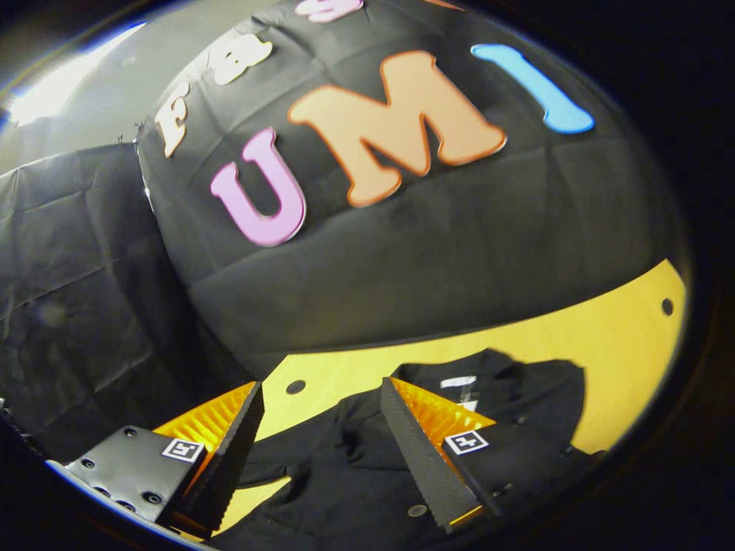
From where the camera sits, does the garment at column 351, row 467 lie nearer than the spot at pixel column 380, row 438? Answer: Yes.
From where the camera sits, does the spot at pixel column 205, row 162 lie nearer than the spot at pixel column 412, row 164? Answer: No.
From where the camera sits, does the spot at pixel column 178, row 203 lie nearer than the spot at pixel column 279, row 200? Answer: No.
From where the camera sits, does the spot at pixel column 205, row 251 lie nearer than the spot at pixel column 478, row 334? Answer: No.
